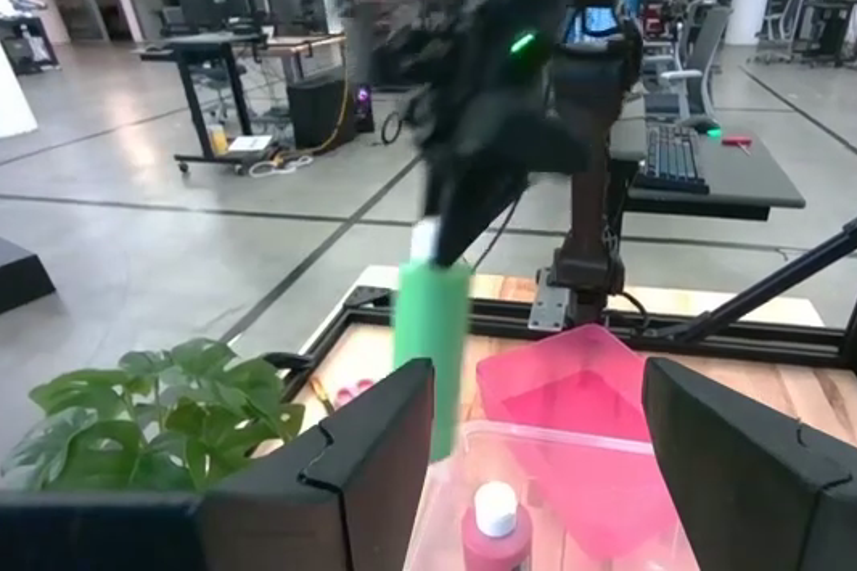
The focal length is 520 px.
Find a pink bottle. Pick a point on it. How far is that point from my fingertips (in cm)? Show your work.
Where the fingertips would meet: pixel (541, 377), depth: about 11.0 cm
Pink bottle: pixel (497, 521), depth: about 33.5 cm
Forward = object depth - fingertip depth = 33.5 - 11.0 = 22.5 cm
Right of the fingertips: about -0.8 cm
Down from the fingertips: about 13.3 cm
Straight-line distance = sqrt(forward^2 + right^2 + down^2) = sqrt(22.5^2 + (-0.8)^2 + 13.3^2) = 26.1 cm
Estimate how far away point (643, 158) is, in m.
1.101
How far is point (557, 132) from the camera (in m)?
0.249
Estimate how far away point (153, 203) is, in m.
3.642
